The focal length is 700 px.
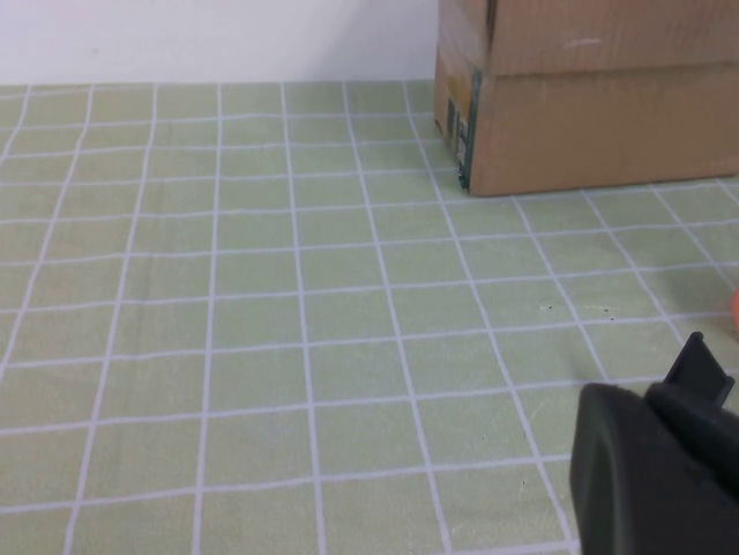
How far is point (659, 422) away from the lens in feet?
0.309

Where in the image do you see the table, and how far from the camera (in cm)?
[289,325], 37.2 cm

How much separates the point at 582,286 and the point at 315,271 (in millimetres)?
152

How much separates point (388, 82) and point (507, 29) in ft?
0.661

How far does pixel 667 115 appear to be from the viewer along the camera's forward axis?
1.451ft

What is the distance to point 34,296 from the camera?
0.386 m

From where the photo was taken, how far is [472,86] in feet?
1.382

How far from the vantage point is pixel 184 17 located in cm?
53.5

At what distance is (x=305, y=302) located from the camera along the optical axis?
38.5cm

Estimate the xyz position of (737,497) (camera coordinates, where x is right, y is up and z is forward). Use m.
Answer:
(0.040, -0.022, 0.076)

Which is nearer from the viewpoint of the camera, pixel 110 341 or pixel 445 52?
pixel 110 341

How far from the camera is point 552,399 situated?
336mm

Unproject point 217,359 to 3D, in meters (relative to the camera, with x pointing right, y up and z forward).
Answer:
(-0.075, -0.033, 0.354)

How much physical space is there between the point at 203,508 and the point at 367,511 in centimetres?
6.8

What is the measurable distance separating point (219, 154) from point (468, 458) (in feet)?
0.969

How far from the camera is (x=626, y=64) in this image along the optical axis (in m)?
0.413

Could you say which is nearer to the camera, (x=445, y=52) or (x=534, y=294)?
(x=534, y=294)
